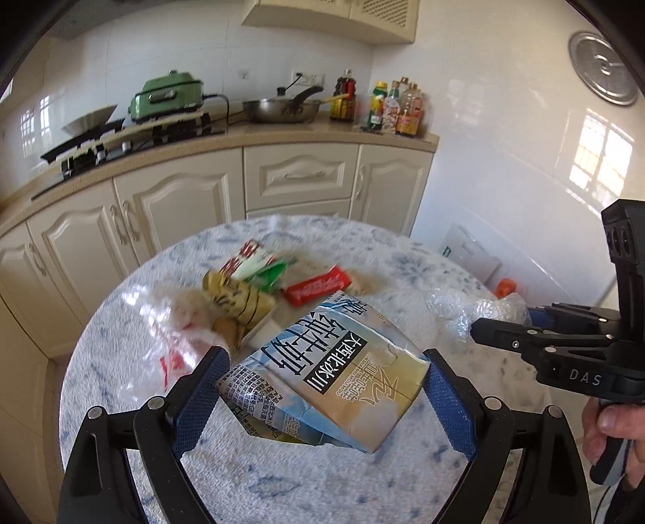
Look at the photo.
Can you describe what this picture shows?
A black gripper reaches toward crumpled packaging and wrappers on a cloth-covered round table in a kitchen with cream cabinets.
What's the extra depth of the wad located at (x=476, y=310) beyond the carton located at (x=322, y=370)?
6.1cm
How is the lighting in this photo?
The room is brightly lit, with window light reflecting off the shiny wall.
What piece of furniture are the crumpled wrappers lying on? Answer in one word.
Table
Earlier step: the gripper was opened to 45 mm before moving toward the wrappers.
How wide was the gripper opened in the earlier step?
It was opened to 45 mm.
